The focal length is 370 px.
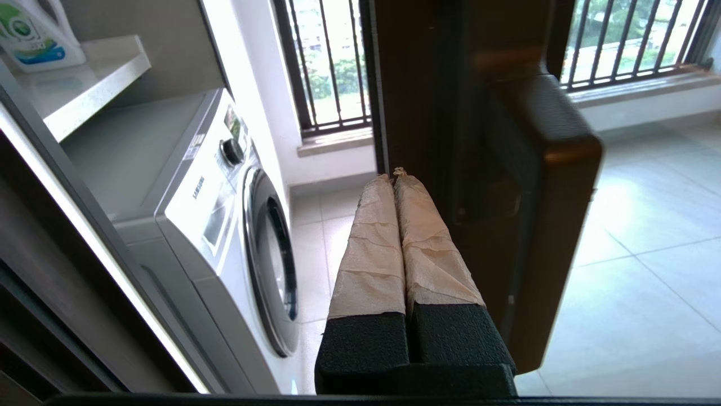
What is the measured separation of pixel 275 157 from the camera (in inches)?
74.71

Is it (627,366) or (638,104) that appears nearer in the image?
(627,366)

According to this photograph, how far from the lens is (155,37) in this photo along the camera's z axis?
0.973m

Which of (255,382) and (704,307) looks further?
(704,307)

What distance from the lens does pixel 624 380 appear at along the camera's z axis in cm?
108.3

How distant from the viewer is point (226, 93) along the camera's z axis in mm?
1014

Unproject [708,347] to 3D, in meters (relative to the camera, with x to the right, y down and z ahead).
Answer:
(1.098, 0.444, 1.137)

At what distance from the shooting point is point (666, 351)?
114.1 centimetres

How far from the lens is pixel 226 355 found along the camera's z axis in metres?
0.740

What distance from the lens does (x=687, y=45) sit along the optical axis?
81.51 inches

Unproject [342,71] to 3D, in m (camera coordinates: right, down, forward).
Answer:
(-0.090, -0.699, 1.888)

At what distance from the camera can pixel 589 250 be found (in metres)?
1.535

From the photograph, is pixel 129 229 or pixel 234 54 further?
pixel 234 54

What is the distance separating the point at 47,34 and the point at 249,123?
0.574 metres

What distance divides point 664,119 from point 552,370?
6.078 feet

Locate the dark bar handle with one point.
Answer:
(541,197)

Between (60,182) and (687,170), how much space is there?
8.225ft

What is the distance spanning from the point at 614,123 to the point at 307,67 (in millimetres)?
1771

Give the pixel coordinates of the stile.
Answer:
(410, 102)
